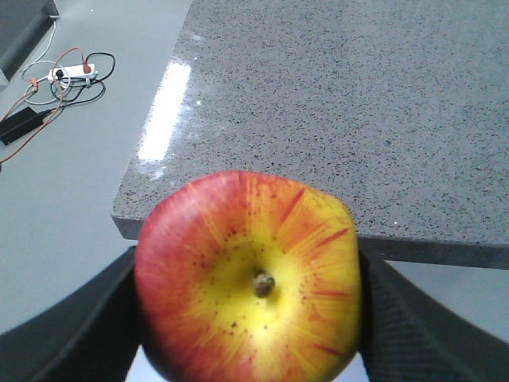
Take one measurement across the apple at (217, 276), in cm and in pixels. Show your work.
True span ≈ 5.6 cm
Edge pixels: (135, 276), (359, 276)
Span in the image = 359 − 135 = 224 px
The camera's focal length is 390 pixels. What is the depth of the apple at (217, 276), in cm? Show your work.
Depth = focal length × true span / span in the image = 390 × 5.6 / 224 = 9.8 cm
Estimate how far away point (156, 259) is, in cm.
9.7
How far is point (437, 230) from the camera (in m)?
0.335
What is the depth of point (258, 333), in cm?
9.3
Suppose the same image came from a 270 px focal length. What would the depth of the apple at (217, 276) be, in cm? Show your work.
Depth = focal length × true span / span in the image = 270 × 5.6 / 224 = 6.8 cm
